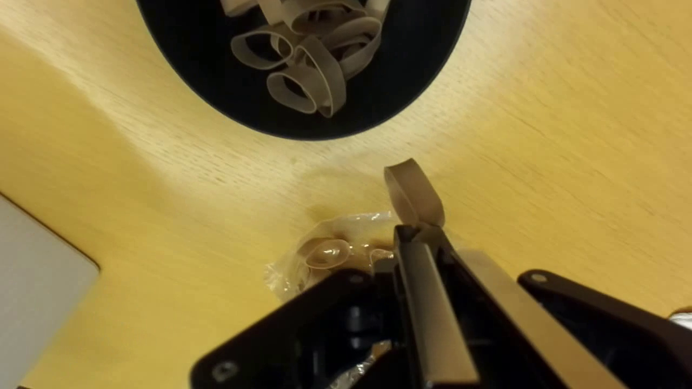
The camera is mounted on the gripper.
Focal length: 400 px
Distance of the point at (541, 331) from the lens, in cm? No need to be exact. roughly 9 cm
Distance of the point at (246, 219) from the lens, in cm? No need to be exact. roughly 36 cm
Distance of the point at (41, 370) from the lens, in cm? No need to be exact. roughly 51 cm
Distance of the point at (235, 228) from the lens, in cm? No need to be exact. roughly 37 cm
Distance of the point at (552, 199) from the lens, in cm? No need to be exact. roughly 33 cm
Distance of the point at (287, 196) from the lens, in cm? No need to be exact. roughly 35 cm
